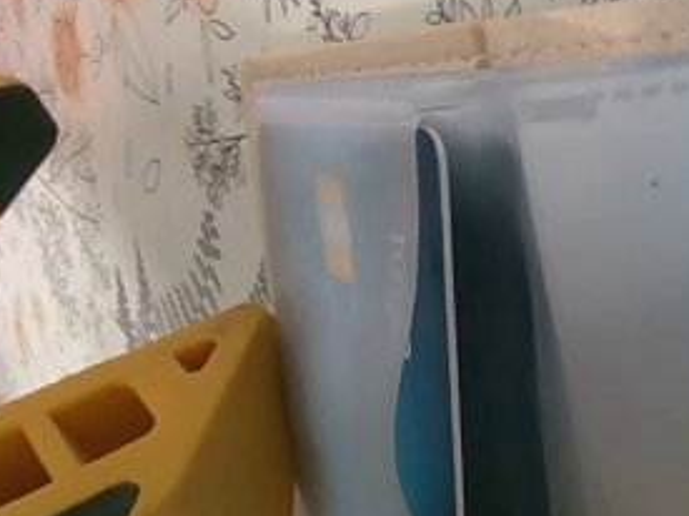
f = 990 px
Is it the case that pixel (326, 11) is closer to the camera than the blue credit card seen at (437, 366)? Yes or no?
no
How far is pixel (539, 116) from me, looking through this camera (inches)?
about 3.3 inches
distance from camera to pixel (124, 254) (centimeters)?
about 22.2 centimeters
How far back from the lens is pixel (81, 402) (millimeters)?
about 121 millimeters
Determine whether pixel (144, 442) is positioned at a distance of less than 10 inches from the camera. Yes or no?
yes
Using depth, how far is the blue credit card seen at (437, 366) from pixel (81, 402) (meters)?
about 0.049 meters
